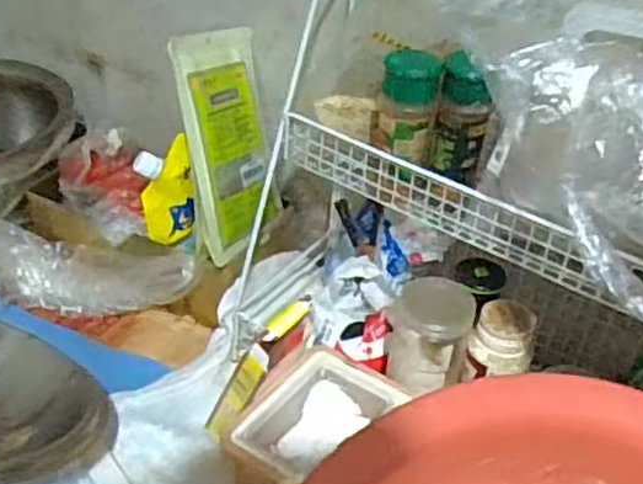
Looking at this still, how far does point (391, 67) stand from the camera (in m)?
0.53

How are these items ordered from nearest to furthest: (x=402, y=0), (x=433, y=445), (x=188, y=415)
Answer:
(x=433, y=445) < (x=402, y=0) < (x=188, y=415)

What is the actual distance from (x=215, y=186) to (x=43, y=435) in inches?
9.81

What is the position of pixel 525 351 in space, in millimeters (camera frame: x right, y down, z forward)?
(148, 80, 570)

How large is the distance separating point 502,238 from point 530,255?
0.87 inches

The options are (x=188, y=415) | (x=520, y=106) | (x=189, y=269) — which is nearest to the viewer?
(x=520, y=106)

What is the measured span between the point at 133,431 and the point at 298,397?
0.448 ft

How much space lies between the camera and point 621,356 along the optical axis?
65.0 centimetres

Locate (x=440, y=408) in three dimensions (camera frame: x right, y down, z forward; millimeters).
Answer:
(48, 67, 314)

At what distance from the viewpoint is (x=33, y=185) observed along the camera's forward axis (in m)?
0.79

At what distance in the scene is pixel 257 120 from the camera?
29.20 inches

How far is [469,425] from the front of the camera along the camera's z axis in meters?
0.32

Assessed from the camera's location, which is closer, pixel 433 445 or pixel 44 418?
pixel 433 445

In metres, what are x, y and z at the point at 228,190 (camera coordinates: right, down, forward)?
(-0.084, -0.046, 0.690)

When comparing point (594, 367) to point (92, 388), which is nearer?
point (92, 388)

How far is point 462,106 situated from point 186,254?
0.29 metres

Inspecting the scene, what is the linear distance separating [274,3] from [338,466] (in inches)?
19.97

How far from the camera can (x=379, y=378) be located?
0.59 metres

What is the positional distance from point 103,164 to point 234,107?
0.543 feet

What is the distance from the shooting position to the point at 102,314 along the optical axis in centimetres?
76.5

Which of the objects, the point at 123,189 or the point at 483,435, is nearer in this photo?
the point at 483,435

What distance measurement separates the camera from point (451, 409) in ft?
1.03

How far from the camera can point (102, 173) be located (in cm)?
78.0
